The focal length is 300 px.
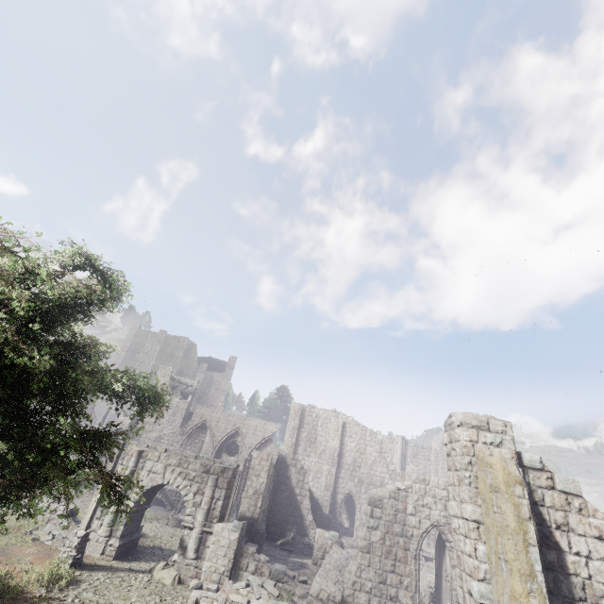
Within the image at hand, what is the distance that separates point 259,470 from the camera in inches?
795

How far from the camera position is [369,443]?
34.6 meters

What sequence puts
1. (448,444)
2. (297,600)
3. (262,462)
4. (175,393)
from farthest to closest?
(175,393) → (262,462) → (297,600) → (448,444)

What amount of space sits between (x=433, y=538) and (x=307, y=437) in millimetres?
15014

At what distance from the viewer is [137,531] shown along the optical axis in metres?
16.6

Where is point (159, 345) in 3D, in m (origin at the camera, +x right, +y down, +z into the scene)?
(-26.65, 8.23, 56.66)

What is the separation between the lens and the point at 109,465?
47.4 feet

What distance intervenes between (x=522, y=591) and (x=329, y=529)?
2507cm

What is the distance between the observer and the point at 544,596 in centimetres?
569

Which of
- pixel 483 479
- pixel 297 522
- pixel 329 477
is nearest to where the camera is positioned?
pixel 483 479

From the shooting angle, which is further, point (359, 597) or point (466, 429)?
point (359, 597)

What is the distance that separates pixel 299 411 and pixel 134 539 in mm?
22106

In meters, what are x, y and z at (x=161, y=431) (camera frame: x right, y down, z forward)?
(-20.01, 18.53, 43.12)

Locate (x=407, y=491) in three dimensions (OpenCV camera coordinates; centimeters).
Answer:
(537, 966, 1541)

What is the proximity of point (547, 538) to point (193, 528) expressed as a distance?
14.9m

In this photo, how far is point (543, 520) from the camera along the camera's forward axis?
24.1 feet

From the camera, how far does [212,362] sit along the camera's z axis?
6750 cm

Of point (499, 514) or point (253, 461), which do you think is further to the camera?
point (253, 461)

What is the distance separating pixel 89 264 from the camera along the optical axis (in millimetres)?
5918

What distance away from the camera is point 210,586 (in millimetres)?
13703

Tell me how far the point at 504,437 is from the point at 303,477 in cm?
2045

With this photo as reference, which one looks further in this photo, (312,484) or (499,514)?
(312,484)

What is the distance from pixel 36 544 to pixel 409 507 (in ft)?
57.8
